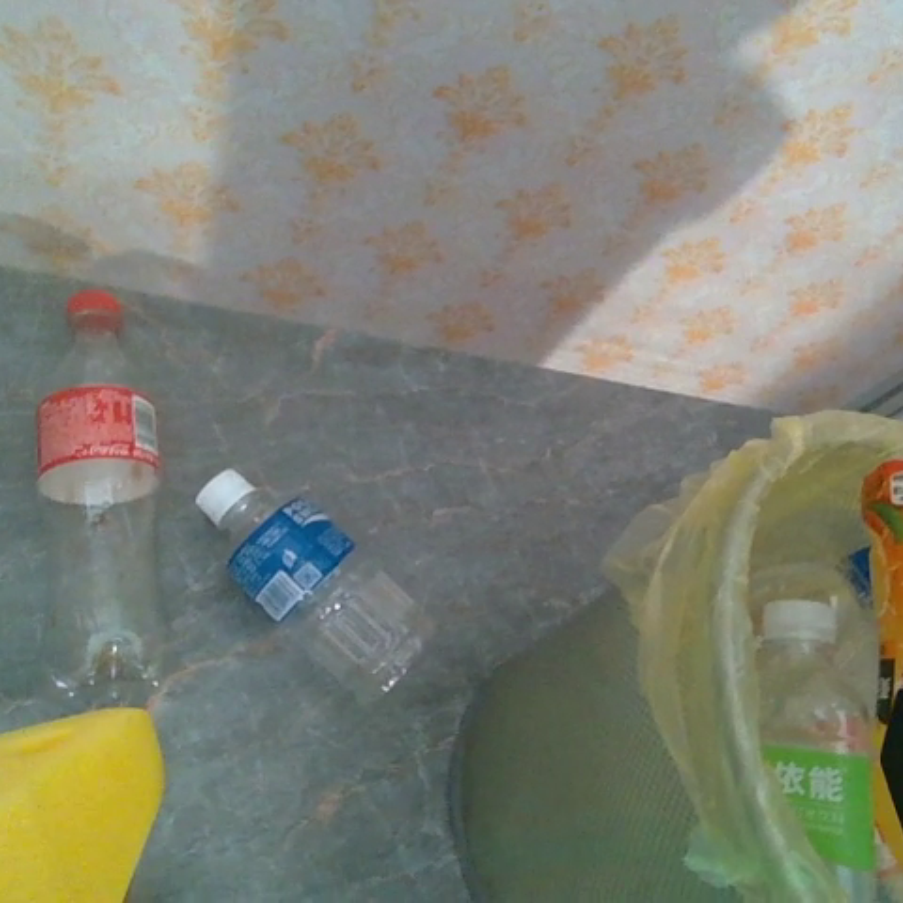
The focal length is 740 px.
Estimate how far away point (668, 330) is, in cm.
65.5
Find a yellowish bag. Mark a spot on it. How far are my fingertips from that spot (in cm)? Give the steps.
Where the fingertips would meet: pixel (519, 727), depth ≈ 9.4 cm
Yellowish bag: pixel (676, 544), depth ≈ 29.5 cm
Forward = object depth - fingertip depth = 29.5 - 9.4 = 20.1 cm
Right of the fingertips ≈ 6.5 cm
Down from the fingertips ≈ 0.2 cm
Distance = sqrt(forward^2 + right^2 + down^2) = sqrt(20.1^2 + 6.5^2 + 0.2^2) = 21.1 cm
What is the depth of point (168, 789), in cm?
38.9
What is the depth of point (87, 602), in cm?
37.4
